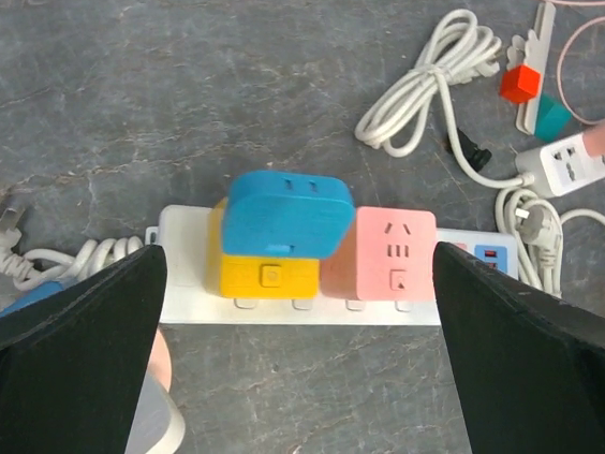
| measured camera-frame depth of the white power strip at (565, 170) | 0.434 m. |
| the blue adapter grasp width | 0.066 m. |
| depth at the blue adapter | 0.232 m. |
